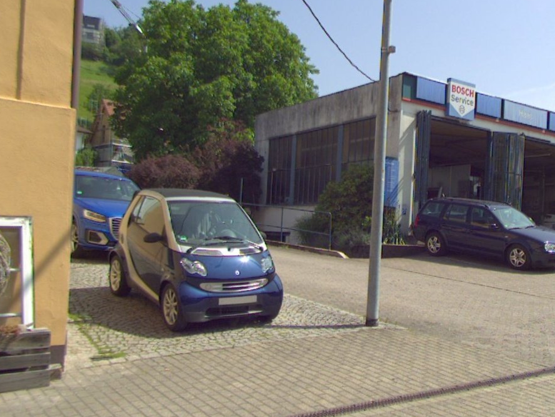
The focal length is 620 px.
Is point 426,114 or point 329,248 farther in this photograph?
point 426,114

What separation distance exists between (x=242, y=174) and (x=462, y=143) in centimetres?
1134

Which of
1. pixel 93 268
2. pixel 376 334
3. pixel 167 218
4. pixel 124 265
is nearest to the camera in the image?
pixel 376 334

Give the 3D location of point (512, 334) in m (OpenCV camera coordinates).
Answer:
(3.04, 1.56, 7.68)

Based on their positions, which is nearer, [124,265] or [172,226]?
[172,226]

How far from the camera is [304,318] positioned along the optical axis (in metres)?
8.24

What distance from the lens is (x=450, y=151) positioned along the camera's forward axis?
32177 millimetres

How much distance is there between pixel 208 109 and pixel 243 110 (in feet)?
10.4

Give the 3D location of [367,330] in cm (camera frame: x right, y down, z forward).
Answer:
(111, 145, 755)

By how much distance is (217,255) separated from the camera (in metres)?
7.54

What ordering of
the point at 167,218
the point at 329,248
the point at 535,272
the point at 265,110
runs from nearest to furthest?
the point at 167,218 < the point at 535,272 < the point at 329,248 < the point at 265,110

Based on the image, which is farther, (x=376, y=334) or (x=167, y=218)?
(x=167, y=218)

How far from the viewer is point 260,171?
2741cm

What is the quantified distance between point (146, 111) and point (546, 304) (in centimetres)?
4737

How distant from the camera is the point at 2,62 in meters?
5.77

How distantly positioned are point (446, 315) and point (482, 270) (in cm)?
519

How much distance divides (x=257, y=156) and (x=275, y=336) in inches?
754

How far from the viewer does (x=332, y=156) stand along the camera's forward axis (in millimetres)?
22825

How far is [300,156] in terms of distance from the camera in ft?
81.6

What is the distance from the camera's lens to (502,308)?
9.49 metres

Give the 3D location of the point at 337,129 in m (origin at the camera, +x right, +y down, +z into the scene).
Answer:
(2.20, -2.73, 22.55)

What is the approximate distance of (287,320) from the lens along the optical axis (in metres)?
8.08

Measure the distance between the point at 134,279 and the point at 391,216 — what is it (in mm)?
11932
